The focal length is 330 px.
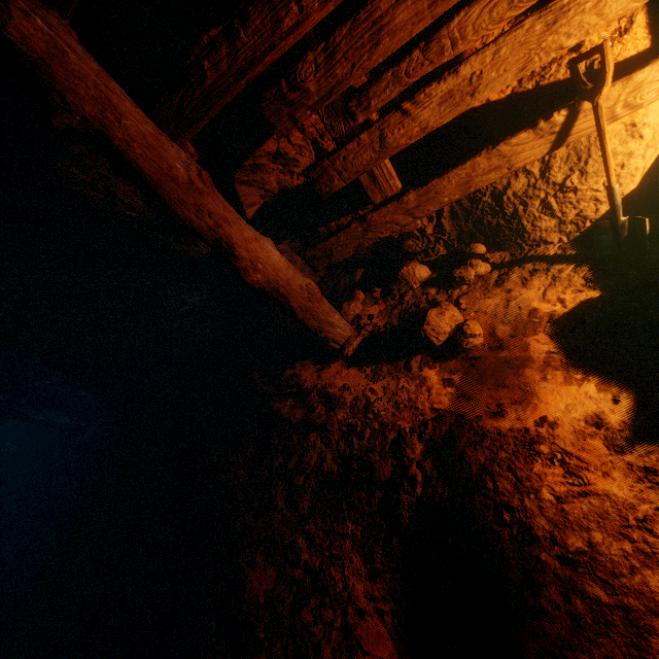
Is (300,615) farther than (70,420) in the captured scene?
No

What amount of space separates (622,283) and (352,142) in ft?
6.58

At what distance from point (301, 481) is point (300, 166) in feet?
9.05

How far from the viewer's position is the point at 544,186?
238 centimetres

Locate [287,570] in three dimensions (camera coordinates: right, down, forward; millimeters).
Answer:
(-314, 1821, 2484)

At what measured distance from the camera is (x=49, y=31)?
157 centimetres

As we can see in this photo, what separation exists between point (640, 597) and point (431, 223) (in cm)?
274

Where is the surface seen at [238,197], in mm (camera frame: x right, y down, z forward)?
(-842, -1223, 3045)

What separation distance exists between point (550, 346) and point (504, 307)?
1.66 feet

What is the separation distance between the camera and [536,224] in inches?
101

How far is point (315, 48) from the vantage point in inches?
68.1

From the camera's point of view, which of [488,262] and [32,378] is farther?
[32,378]

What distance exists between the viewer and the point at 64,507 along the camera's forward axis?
4.86 meters

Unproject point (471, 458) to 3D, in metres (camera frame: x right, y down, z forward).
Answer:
(0.90, 0.82, 2.10)

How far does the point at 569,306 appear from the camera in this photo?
227 cm

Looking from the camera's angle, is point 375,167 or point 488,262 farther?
point 488,262

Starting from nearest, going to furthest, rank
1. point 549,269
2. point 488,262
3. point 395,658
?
1. point 395,658
2. point 549,269
3. point 488,262

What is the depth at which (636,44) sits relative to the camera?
1.79 metres

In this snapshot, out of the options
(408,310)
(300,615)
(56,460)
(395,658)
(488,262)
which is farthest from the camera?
(56,460)

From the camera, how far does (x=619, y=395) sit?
70.7 inches

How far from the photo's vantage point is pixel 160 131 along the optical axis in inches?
77.9

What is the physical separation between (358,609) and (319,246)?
2562mm

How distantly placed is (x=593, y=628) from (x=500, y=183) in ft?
8.69
